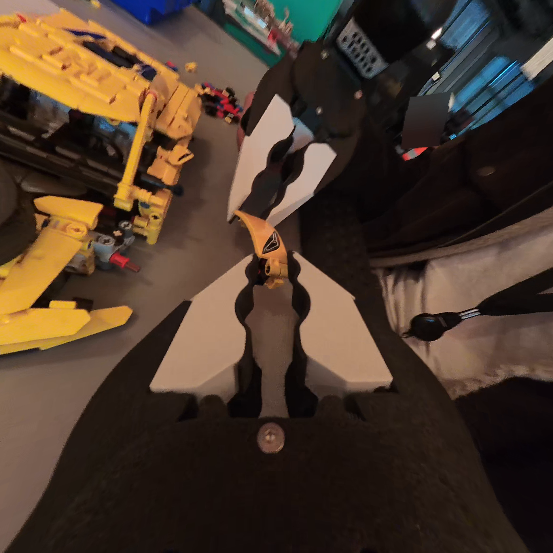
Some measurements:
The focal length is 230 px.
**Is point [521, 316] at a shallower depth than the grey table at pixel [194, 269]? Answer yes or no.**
No

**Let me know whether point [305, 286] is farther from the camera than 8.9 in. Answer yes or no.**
No

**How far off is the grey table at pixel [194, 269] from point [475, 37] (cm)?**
780.8

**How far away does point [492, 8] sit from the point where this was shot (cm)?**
440.4

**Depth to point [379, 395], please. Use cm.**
6.2

